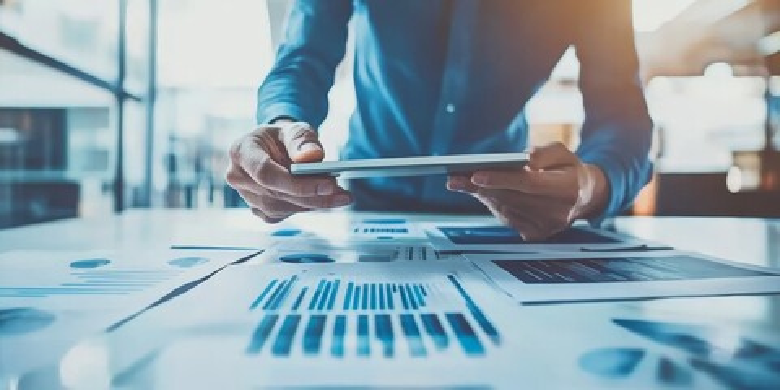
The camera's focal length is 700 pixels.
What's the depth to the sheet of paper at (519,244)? around 67.1 cm
